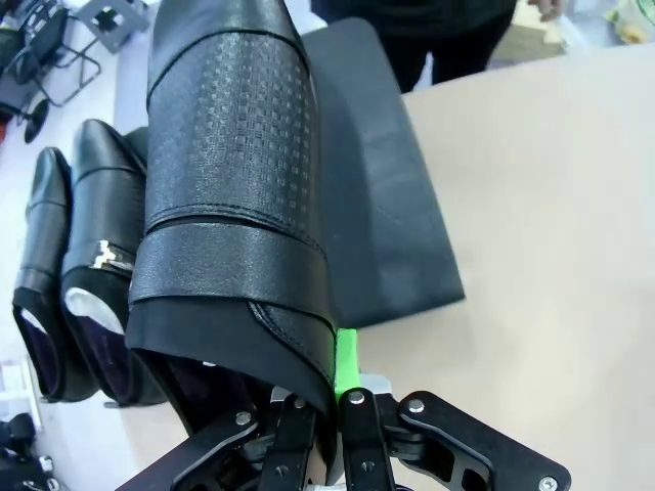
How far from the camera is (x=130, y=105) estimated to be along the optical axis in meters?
1.73

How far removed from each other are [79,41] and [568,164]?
3.21 m

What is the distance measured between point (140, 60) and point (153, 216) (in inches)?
90.17

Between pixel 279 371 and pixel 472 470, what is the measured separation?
5.7 cm

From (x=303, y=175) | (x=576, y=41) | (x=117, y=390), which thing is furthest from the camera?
(x=576, y=41)

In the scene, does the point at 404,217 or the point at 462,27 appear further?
the point at 462,27

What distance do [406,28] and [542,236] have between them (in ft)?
1.18

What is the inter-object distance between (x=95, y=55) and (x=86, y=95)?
363mm

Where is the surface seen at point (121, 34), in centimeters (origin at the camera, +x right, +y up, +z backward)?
(-138.7, 144.6, -189.5)

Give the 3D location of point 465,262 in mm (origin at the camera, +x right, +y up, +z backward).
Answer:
(131, -11, -343)

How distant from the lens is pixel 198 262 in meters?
0.09

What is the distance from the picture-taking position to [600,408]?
0.28 metres

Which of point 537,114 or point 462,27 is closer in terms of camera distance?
point 537,114

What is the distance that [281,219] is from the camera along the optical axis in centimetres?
10.6

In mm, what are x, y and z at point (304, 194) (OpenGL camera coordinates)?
(-8, 18, -115)

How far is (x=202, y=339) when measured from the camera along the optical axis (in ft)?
0.29

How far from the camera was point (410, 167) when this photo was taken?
278 millimetres

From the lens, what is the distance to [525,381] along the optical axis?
1.020 feet

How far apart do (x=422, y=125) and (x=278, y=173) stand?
30.6 cm

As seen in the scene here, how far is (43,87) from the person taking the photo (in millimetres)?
2097

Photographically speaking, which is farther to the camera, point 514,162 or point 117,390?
point 514,162

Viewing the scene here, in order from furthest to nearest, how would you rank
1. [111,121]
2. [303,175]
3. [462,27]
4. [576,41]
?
[111,121] → [576,41] → [462,27] → [303,175]

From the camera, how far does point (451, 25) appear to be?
18.34 inches
